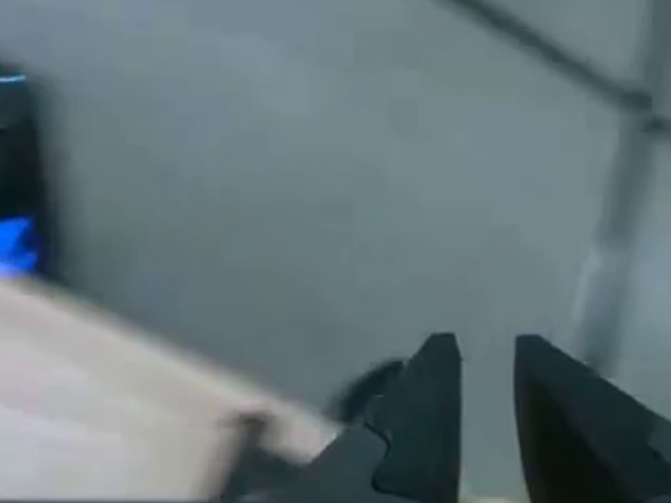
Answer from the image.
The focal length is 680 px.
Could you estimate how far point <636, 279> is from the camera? 1.495 m
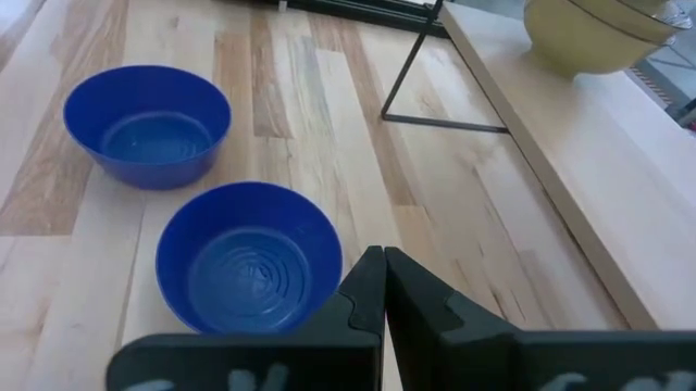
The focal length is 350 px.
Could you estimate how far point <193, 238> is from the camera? 0.256 m
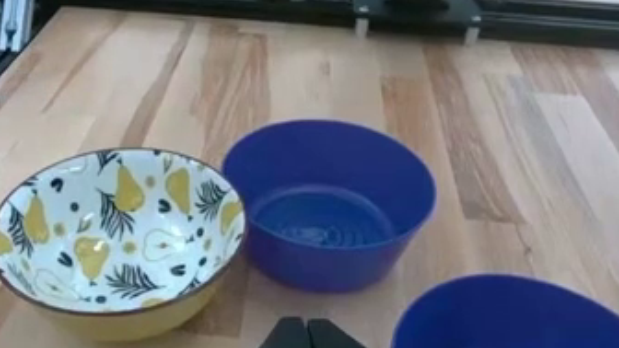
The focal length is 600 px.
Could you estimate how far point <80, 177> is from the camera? 0.309 m
